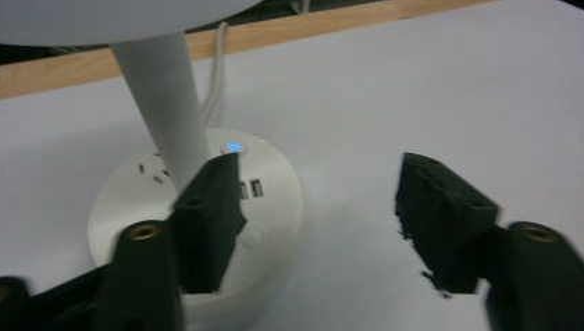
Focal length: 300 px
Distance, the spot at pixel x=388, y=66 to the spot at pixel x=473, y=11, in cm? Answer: Roughly 21.3 centimetres
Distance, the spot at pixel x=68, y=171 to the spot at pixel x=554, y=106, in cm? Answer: Roughly 42.4 centimetres
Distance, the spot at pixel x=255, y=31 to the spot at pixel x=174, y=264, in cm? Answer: Roughly 35.7 centimetres
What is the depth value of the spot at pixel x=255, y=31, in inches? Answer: Roughly 14.5 inches
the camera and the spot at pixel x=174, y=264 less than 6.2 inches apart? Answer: Yes
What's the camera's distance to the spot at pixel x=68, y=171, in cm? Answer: Roughly 20.9 centimetres
